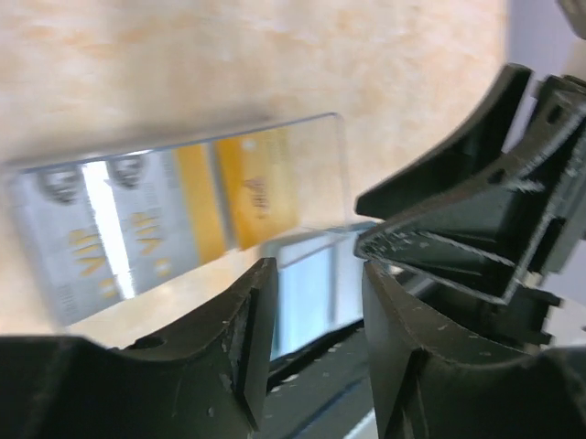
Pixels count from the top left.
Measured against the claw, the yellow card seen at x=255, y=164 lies left.
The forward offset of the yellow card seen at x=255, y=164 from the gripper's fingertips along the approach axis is 0.14 meters.
